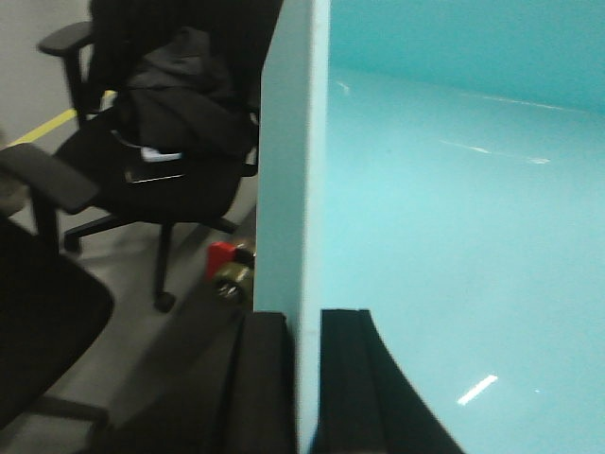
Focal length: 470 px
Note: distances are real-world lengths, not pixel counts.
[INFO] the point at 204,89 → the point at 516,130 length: 44.1 inches
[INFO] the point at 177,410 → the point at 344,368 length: 1.2 inches
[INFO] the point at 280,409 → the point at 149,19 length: 52.9 inches
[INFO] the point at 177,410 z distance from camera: 3.1 inches
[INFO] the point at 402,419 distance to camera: 3.0 inches
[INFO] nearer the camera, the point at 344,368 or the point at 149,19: the point at 344,368
